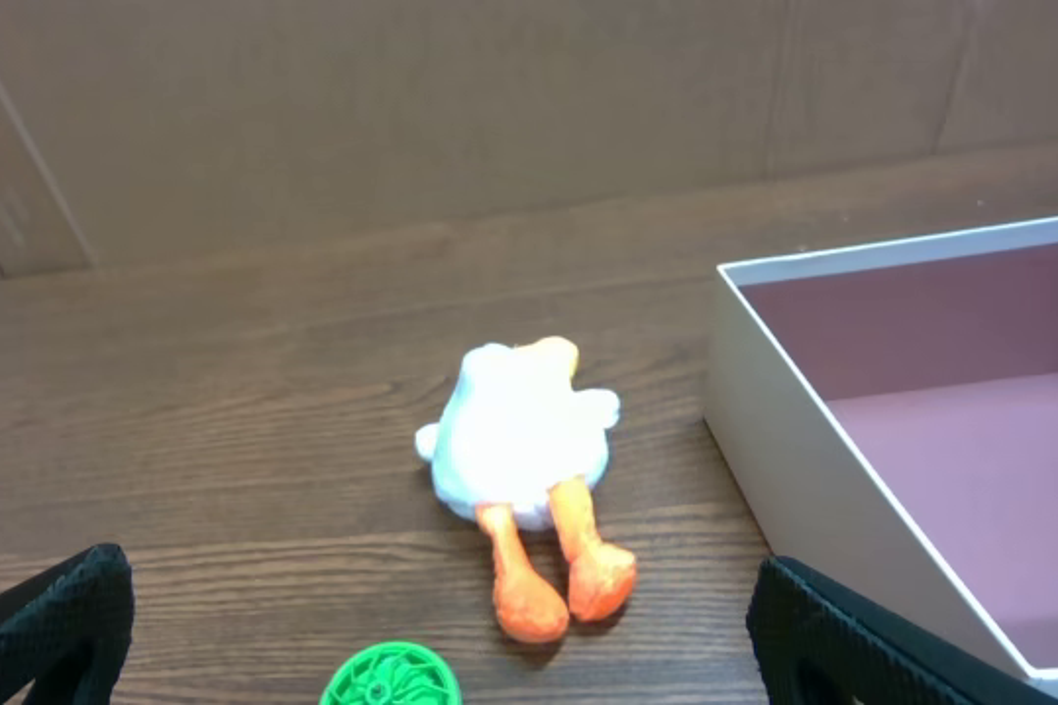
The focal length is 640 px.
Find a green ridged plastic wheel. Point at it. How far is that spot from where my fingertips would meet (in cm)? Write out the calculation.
Where the fingertips would meet: pixel (440, 579), depth ≈ 9.5 cm
Green ridged plastic wheel: pixel (393, 674), depth ≈ 22.6 cm
Ahead = object depth − fingertip depth = 22.6 − 9.5 = 13.1 cm
Right of the fingertips ≈ -1.8 cm
Down from the fingertips ≈ 8.0 cm
Total distance = √(ahead² + right² + down²) = √(13.1² + (-1.8)² + 8.0²) = 15.5 cm
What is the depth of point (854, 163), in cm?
56.5
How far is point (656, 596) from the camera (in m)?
0.262
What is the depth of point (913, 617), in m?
0.169
